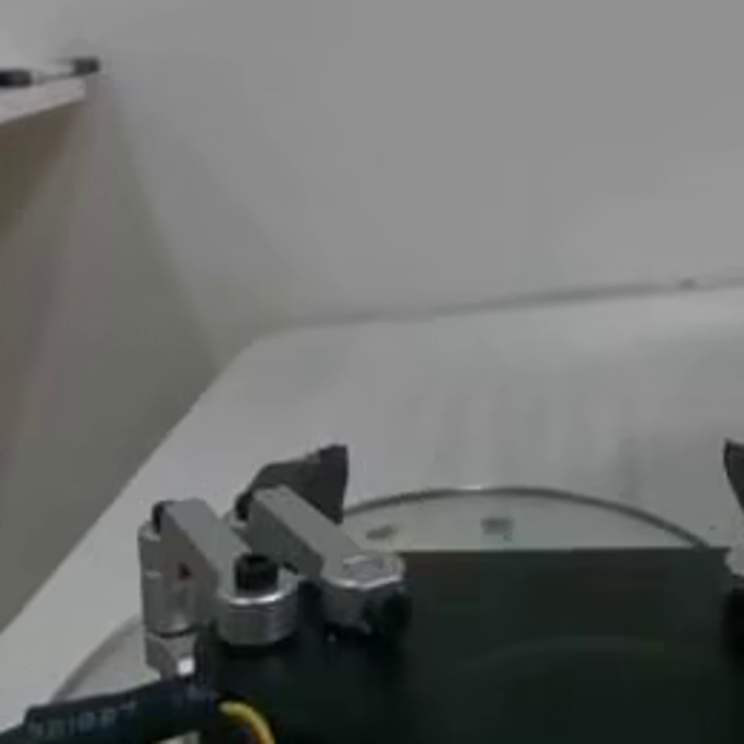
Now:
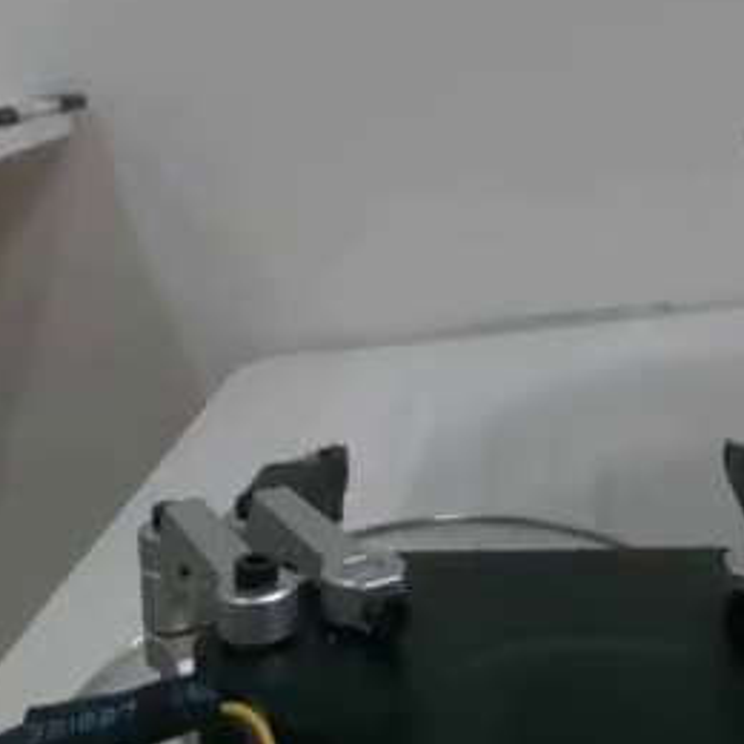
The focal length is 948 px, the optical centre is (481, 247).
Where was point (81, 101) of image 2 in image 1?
[95, 66]
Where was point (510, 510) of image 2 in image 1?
[531, 481]
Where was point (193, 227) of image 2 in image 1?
[206, 195]
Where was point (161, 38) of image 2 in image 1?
[177, 1]
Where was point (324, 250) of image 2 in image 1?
[340, 220]
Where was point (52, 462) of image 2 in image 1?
[62, 432]
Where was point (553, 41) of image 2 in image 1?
[578, 7]
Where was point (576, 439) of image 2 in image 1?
[598, 411]
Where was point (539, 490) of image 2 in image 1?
[560, 462]
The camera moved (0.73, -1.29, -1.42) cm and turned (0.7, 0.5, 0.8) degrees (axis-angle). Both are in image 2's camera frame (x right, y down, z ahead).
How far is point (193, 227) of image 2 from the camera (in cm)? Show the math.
Same point in image 1: (206, 195)
Lens distortion: small
Without the rotation = (206, 195) rotated by (-0.7, -0.5, -0.8) degrees = (197, 210)
Parallax in y = 210 - 227 = -17 px
Pixels from centre = 210 - 247 = -37 px
Depth = (focal length × move down - pixels from centre × move ahead) / parallax = (948 × (-1.29) - (-37) × (-1.42)) / (-17) = (-1222.92 - 52.54) / (-17) = -1275.46 / (-17) = 75.0 cm
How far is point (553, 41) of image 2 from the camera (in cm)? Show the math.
Same point in image 1: (578, 7)
Lens distortion: small
Without the rotation = (578, 7) rotated by (-0.7, -0.5, -0.8) degrees = (566, 18)
Parallax in y = 18 - 41 = -23 px
Pixels from centre = 18 - 247 = -229 px
Depth = (focal length × move down - pixels from centre × move ahead) / parallax = (948 × (-1.29) - (-229) × (-1.42)) / (-23) = (-1222.92 - 325.18) / (-23) = -1548.1 / (-23) = 67.3 cm
